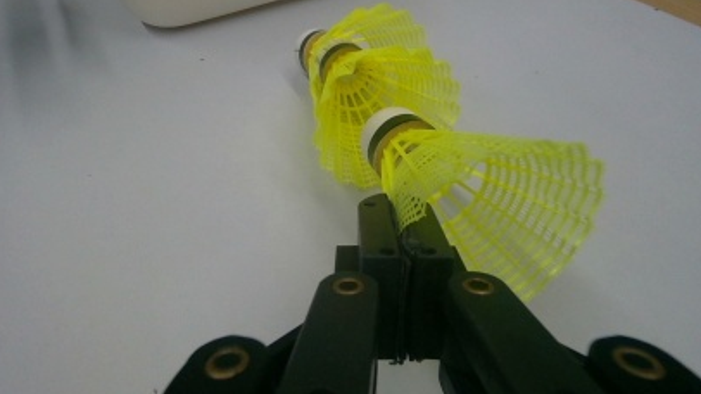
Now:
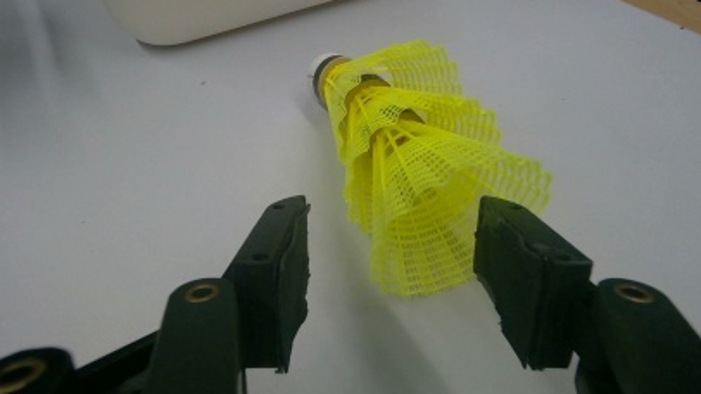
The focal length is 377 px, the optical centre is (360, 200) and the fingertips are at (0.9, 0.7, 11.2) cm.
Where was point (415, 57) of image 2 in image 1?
[385, 24]
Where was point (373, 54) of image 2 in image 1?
[345, 22]
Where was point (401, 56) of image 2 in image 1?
[373, 23]
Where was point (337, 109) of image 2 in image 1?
[317, 76]
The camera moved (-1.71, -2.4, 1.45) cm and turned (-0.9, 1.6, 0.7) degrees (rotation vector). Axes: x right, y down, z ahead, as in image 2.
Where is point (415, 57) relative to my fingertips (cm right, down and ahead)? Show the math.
Same point in image 1: (385, 24)
Lens distortion: small
With the camera's turn undone = (385, 24) rotated by (0.9, -1.6, -0.7) degrees = (372, 17)
Disparity in x = 372 - 415 = -43 px
Pixels from centre = 372 - 360 = 12 px
Depth = (focal length * move right - pixels from centre * move ahead) / disparity = (377 * (-1.71) - 12 * 1.45) / (-43) = (-644.67 - 17.4) / (-43) = -662.07 / (-43) = 15.4 cm
Right of the camera = (x - centre x) * depth / focal length = (415 - 360) * 15.4 / 377 = 2.2 cm
Down from the camera = (y - centre y) * depth / focal length = (57 - 200) * 15.4 / 377 = -5.8 cm
From the fingertips = (right, down, depth) - fingertips = (2.2, -5.8, 15.4) - (0.9, 0.7, 11.2) = (1.3, -6.5, 4.2) cm
Between the fingers? no
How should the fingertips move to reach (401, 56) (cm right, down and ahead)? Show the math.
Same point in image 1: (373, 23)
Lens distortion: small
With the camera's turn undone = (373, 23) rotated by (0.9, -1.6, -0.7) degrees = (360, 16)
Disparity in x = 360 - 401 = -41 px
Pixels from centre = 360 - 360 = 0 px
Depth = (focal length * move right - pixels from centre * move ahead) / disparity = (377 * (-1.71) - 0 * 1.45) / (-41) = (-644.67 - 0) / (-41) = -644.67 / (-41) = 15.7 cm
Right of the camera = (x - centre x) * depth / focal length = (401 - 360) * 15.7 / 377 = 1.7 cm
Down from the camera = (y - centre y) * depth / focal length = (56 - 200) * 15.7 / 377 = -6.0 cm
From the fingertips = (right, down, depth) - fingertips = (1.7, -6.0, 15.7) - (0.9, 0.7, 11.2) = (0.8, -6.7, 4.5) cm
Between the fingers? no
